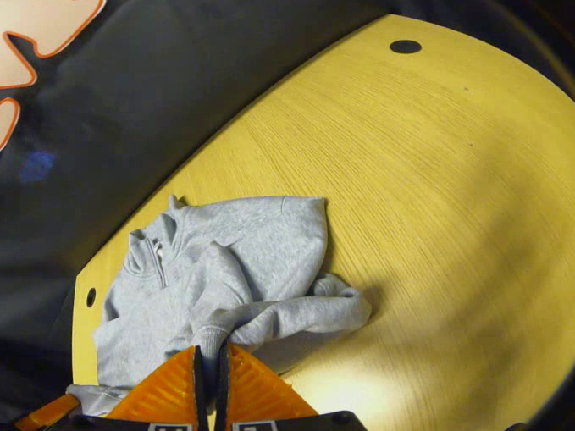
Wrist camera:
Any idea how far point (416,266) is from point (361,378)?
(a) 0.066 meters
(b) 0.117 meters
(b) 0.117 meters
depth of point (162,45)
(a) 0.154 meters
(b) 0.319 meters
(b) 0.319 meters
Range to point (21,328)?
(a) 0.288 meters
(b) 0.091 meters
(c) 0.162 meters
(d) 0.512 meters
(d) 0.512 meters
